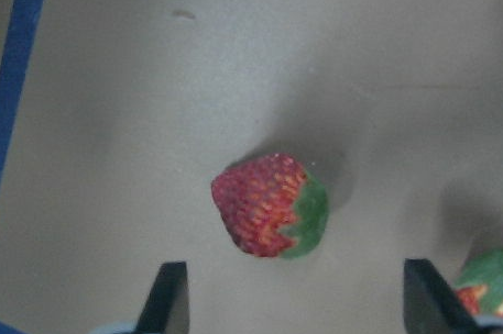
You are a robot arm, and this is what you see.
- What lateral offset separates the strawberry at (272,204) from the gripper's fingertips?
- Left: 0.007m
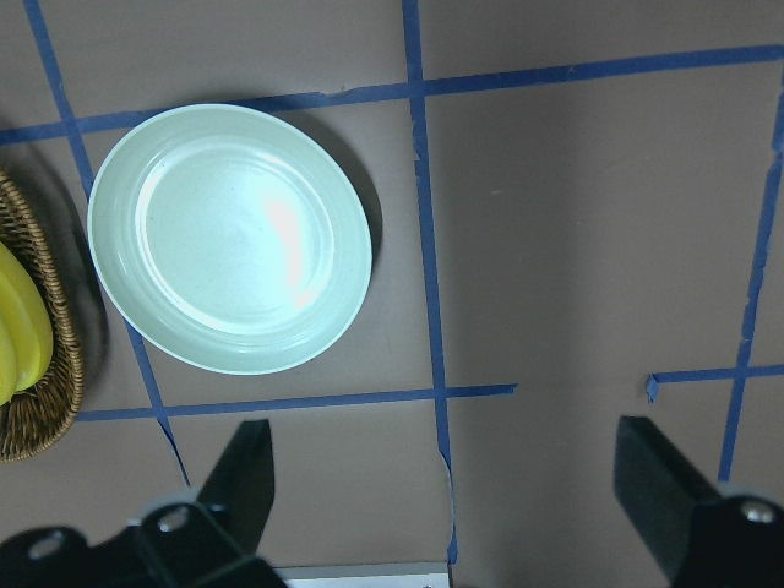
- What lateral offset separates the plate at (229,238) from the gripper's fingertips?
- Left: 0.141m
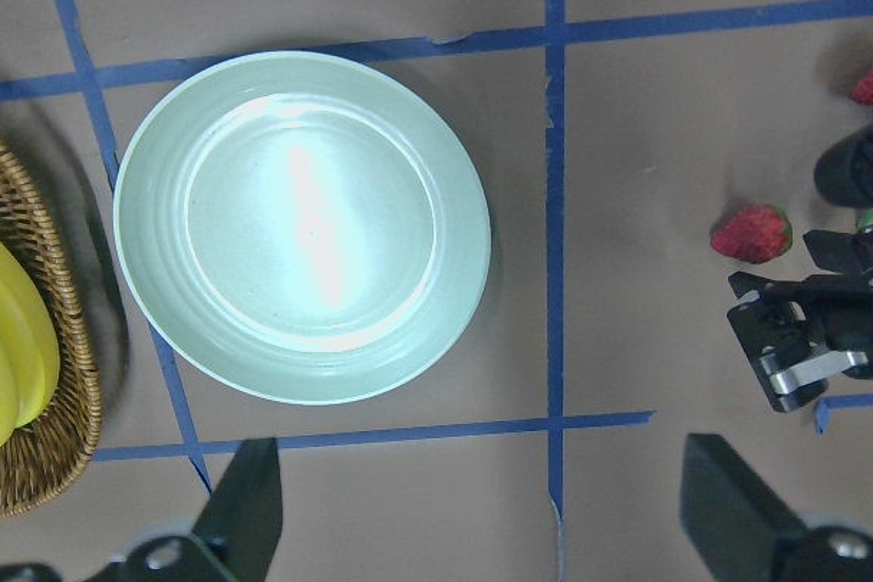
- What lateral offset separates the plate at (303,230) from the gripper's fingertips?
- Left: 0.087m
